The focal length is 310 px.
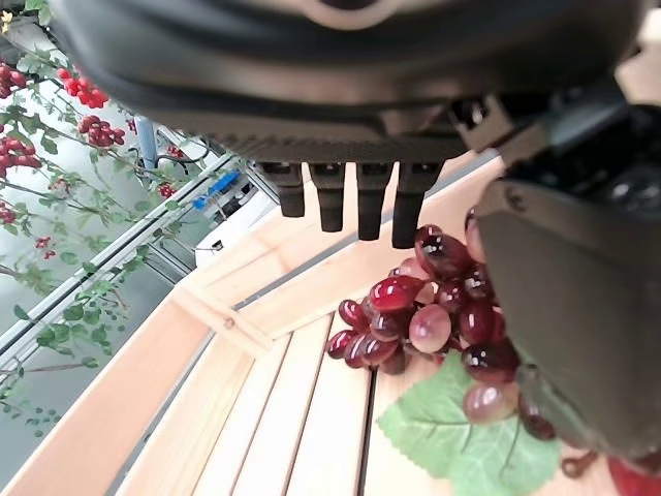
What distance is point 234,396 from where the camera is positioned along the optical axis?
1.235ft

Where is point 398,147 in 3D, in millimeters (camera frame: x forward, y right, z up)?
(70, 12, 25)

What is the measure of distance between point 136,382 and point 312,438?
0.205 metres

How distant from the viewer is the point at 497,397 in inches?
6.68

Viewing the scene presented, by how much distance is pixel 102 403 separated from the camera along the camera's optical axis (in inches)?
11.89

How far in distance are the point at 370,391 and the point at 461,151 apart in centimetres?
22.5

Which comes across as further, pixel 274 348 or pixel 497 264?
pixel 274 348

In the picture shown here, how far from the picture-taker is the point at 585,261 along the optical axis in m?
0.063

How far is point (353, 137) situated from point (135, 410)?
14.66 inches

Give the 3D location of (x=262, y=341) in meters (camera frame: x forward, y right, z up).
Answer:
(0.402, -0.107, -0.105)

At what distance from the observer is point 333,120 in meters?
0.061

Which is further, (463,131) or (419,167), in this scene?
(419,167)

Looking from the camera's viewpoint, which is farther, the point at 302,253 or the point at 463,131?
the point at 302,253

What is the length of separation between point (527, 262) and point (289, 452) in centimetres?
26.5

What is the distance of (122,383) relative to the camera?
31.9 centimetres

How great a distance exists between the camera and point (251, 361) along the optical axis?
40.8cm

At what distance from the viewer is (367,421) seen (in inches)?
9.35
